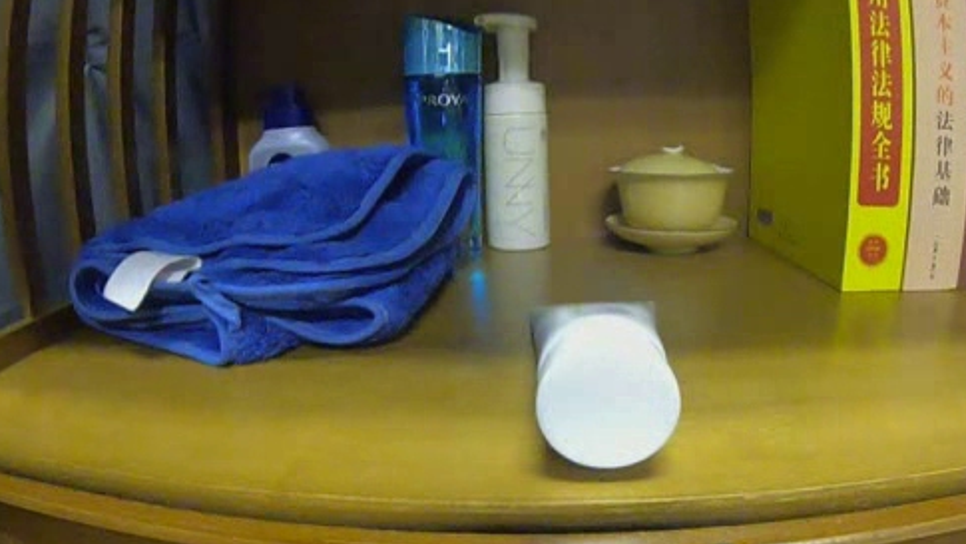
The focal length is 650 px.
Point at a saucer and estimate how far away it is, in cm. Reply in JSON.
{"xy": [670, 244], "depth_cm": 44.3}
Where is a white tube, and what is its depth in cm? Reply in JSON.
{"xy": [606, 381], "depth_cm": 17.5}
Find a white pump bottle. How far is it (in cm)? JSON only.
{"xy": [514, 138], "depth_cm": 45.4}
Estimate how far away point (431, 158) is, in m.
0.36
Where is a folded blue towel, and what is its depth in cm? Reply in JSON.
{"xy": [283, 252], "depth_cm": 26.8}
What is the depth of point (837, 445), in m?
0.19
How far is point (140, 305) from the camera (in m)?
0.26
